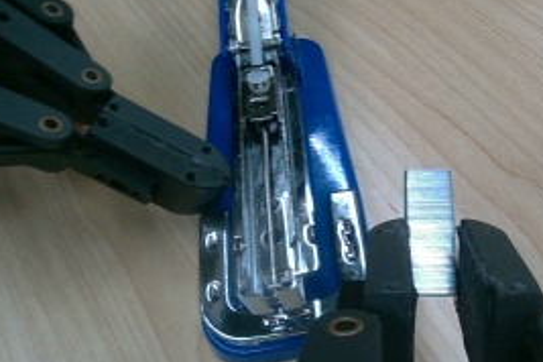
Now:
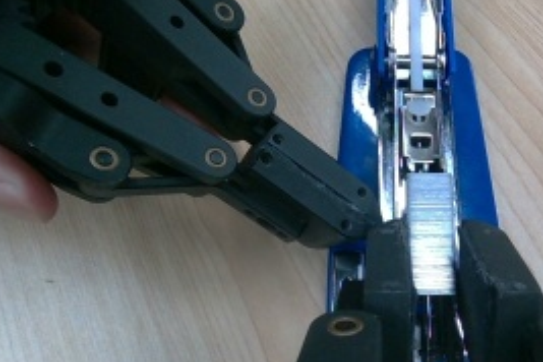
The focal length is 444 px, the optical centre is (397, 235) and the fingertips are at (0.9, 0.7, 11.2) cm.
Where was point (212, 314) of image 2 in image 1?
[100, 294]
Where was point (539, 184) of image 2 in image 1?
[398, 139]
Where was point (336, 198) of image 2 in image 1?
[179, 154]
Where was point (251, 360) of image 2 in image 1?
[138, 328]
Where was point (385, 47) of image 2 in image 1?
[226, 37]
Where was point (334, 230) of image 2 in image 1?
[181, 183]
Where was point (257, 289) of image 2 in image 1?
[141, 266]
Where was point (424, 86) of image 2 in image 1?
[264, 62]
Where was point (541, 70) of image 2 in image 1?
[391, 46]
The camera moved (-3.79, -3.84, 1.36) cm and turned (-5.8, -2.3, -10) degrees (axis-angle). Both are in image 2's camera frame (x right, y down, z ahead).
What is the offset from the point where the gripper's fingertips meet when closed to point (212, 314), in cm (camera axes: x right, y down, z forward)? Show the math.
Same point in image 1: (100, 294)
Lens distortion: small
Corrected for the turn = (100, 294) rotated by (5.8, 2.3, 10) degrees = (124, 199)
Disparity in y = 199 - 314 = -115 px
Pixels from centre = 199 - 235 = -36 px
Depth = (focal length * move down - pixels from centre * move ahead) / disparity = (444 * (-3.84) - (-36) * 1.36) / (-115) = (-1704.96 - (-48.96)) / (-115) = -1656 / (-115) = 14.4 cm
Right of the camera = (x - centre x) * depth / focal length = (212 - 397) * 14.4 / 444 = -6.0 cm
Down from the camera = (y - centre y) * depth / focal length = (314 - 235) * 14.4 / 444 = 2.6 cm
Offset = (right, down, depth) - fingertips = (-6.0, 2.6, 14.4) - (0.9, 0.7, 11.2) = (-6.9, 1.9, 3.2) cm
If I closed now, would that point be between the fingertips? no
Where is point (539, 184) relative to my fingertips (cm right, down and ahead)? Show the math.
Same point in image 1: (398, 139)
Lens distortion: small
Corrected for the turn = (398, 139) rotated by (5.8, 2.3, 10) degrees = (437, 94)
Disparity in x = 437 - 539 = -102 px
Pixels from centre = 437 - 397 = 40 px
Depth = (focal length * move right - pixels from centre * move ahead) / disparity = (444 * (-3.79) - 40 * 1.36) / (-102) = (-1682.76 - 54.4) / (-102) = -1737.16 / (-102) = 17.0 cm
Right of the camera = (x - centre x) * depth / focal length = (539 - 397) * 17.0 / 444 = 5.4 cm
Down from the camera = (y - centre y) * depth / focal length = (184 - 235) * 17.0 / 444 = -2.0 cm
Offset = (right, down, depth) - fingertips = (5.4, -2.0, 17.0) - (0.9, 0.7, 11.2) = (4.5, -2.7, 5.8) cm
If I closed now, would that point be between the fingertips? no
